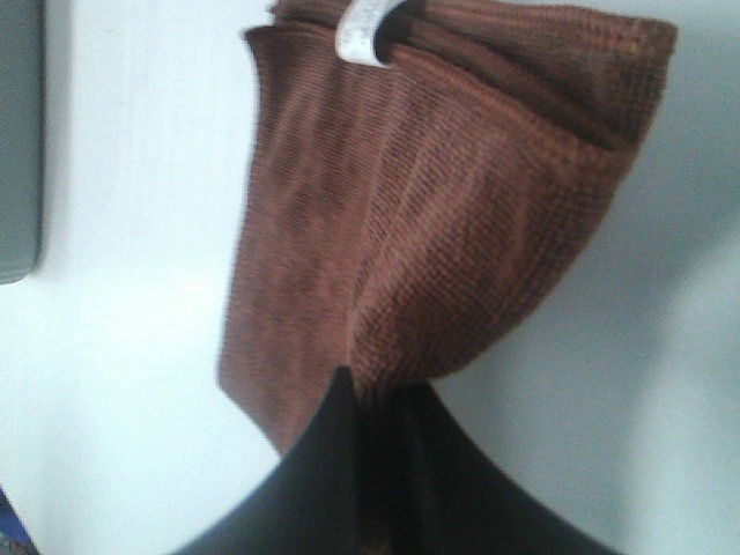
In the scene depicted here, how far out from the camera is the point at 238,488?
0.259 meters

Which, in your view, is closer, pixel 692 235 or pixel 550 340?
pixel 692 235

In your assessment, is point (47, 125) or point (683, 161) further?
point (47, 125)

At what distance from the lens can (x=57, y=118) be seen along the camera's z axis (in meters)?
0.357

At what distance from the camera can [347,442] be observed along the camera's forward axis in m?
0.086

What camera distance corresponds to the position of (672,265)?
5.10 inches

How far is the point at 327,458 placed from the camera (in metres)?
0.082

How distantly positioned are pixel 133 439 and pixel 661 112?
0.306 metres

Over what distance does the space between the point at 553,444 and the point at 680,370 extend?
0.039 m

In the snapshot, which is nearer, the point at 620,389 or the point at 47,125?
the point at 620,389

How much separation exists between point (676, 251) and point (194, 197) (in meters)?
0.195

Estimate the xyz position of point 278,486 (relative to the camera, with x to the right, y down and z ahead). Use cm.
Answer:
(-1.2, 3.0, 7.6)

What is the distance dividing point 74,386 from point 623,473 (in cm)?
34.1

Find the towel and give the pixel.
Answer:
[429, 219]

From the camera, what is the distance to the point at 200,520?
28.2 cm

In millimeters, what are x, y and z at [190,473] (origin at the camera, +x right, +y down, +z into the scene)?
(-88, 105, 284)

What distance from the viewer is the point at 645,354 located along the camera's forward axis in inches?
5.35

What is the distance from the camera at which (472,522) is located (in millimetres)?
66
